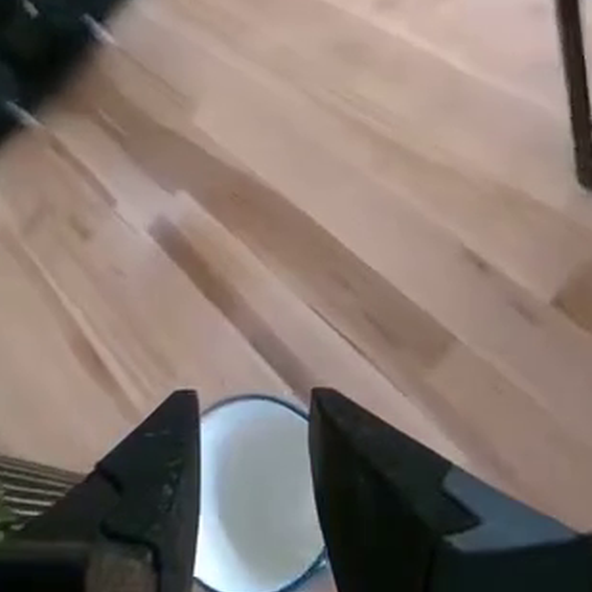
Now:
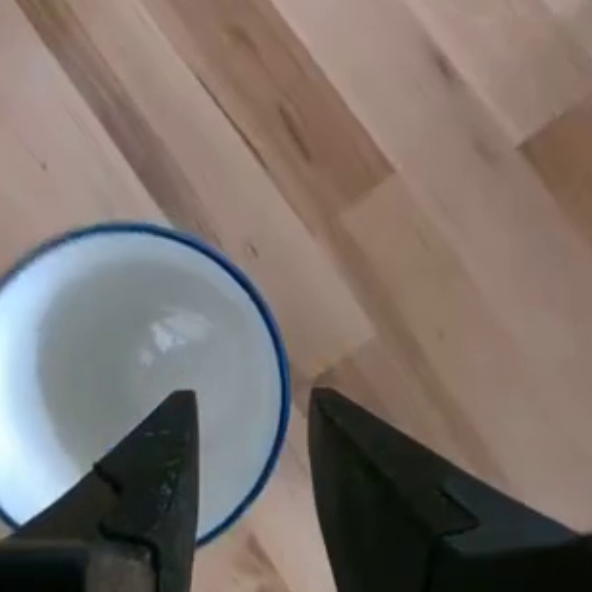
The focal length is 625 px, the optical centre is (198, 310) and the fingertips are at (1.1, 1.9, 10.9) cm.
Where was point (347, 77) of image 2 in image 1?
[413, 287]
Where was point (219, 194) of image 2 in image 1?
[335, 379]
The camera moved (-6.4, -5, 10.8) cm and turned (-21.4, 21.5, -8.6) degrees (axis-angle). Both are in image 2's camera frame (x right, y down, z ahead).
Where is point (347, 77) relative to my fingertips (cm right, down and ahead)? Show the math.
In image 1: (413, 287)
Lens distortion: small
With the camera's turn undone = (413, 287) rotated by (21.4, -21.5, 8.6) degrees = (195, 62)
Shift in x = 195 - 347 = -152 px
Pixels from centre = 195 - 198 = -3 px
Depth = (focal length · move right - pixels from centre · move ahead) / shift = (625 · (-6.4) - (-3) · 10.8) / (-152) = (-4000 - (-32.4)) / (-152) = -3967.6 / (-152) = 26.1 cm
Right of the camera = (x - centre x) · depth / focal length = (347 - 198) · 26.1 / 625 = 6.2 cm
Down from the camera = (y - centre y) · depth / focal length = (77 - 310) · 26.1 / 625 = -9.7 cm
From the fingertips = (right, down, depth) - fingertips = (6.2, -9.7, 26.1) - (1.1, 1.9, 10.9) = (5.1, -11.6, 15.2) cm
Between the fingers? no
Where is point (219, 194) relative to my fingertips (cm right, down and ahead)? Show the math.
In image 1: (335, 379)
Lens distortion: small
With the camera's turn undone = (335, 379) rotated by (21.4, -21.5, 8.6) degrees = (102, 142)
Shift in x = 102 - 219 = -117 px
Pixels from centre = 102 - 198 = -96 px
Depth = (focal length · move right - pixels from centre · move ahead) / shift = (625 · (-6.4) - (-96) · 10.8) / (-117) = (-4000 - (-1036.8)) / (-117) = -2963.2 / (-117) = 25.3 cm
Right of the camera = (x - centre x) · depth / focal length = (219 - 198) · 25.3 / 625 = 0.9 cm
Down from the camera = (y - centre y) · depth / focal length = (194 - 310) · 25.3 / 625 = -4.7 cm
From the fingertips = (right, down, depth) - fingertips = (0.9, -4.7, 25.3) - (1.1, 1.9, 10.9) = (-0.2, -6.6, 14.4) cm
Between the fingers? no
